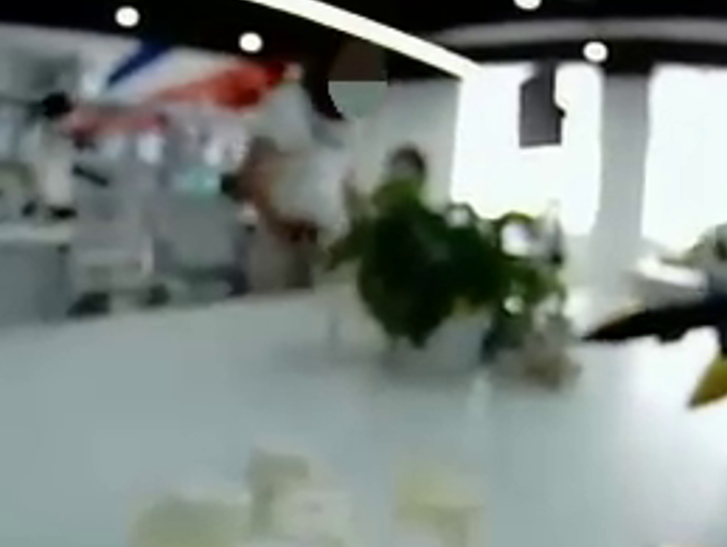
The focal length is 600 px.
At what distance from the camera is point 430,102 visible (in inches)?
239.91

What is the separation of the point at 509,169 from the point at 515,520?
18.642 feet

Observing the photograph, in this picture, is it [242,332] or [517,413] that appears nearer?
[517,413]

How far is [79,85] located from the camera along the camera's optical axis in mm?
4791

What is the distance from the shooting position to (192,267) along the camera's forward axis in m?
2.59

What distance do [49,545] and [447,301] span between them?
2.170ft

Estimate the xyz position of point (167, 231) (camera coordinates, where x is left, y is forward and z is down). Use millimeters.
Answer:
(852, 2513, -190)

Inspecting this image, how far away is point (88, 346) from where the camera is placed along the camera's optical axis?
93.8 cm

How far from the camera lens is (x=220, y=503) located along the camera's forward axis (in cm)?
36.0

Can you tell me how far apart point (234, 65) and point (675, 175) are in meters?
4.43

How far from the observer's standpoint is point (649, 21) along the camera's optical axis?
4054 millimetres

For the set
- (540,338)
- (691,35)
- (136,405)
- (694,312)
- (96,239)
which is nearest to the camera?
(694,312)

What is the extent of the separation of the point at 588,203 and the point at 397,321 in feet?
16.53

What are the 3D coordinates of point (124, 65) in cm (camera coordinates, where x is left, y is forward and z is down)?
(219.6, 510.1, -200.4)

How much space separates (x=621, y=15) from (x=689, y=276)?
91.47 inches

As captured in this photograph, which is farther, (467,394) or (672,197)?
(672,197)

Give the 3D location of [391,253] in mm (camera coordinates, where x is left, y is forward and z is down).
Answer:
(-43, 916, -30)

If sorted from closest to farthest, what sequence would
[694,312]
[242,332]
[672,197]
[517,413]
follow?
1. [694,312]
2. [517,413]
3. [242,332]
4. [672,197]

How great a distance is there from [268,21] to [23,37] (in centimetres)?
250.6

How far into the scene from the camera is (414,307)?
0.92 m

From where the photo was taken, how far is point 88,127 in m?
4.79

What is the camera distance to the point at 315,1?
465.1 centimetres

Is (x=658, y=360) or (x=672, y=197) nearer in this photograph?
(x=658, y=360)
